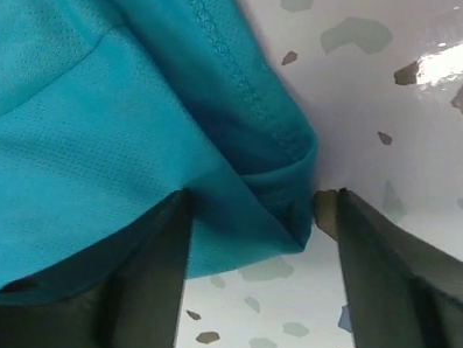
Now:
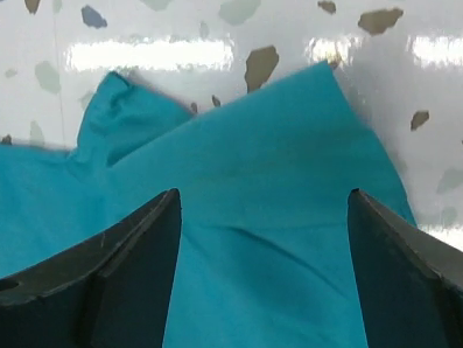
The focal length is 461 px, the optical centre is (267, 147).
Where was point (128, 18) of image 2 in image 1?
out of view
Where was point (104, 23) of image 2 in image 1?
out of view
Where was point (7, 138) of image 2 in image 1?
out of view
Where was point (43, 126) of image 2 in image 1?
out of view
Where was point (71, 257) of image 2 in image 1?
on the gripper
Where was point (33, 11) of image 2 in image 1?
out of view
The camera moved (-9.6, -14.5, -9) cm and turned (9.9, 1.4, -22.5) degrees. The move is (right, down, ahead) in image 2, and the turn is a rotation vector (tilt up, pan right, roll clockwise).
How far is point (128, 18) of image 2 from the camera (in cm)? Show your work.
In image 1: out of view, so can't triangulate
Depth ≈ 22.9 cm
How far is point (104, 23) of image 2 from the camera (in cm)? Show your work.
In image 1: out of view, so can't triangulate
Depth ≈ 23.3 cm
